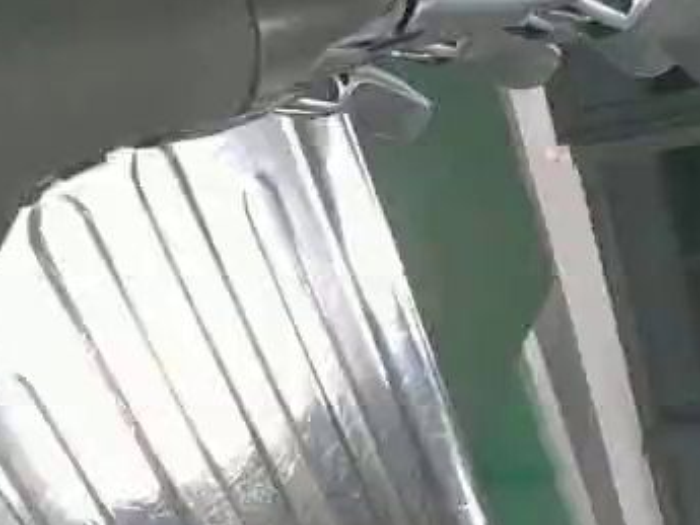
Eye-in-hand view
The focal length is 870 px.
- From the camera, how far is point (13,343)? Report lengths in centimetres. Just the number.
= 20.6
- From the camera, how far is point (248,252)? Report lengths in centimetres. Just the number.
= 27.6
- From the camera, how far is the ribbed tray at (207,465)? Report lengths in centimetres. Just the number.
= 24.9
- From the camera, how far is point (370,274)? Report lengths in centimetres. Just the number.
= 32.1
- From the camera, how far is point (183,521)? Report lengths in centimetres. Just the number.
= 23.8
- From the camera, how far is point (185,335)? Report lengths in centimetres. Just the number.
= 25.0
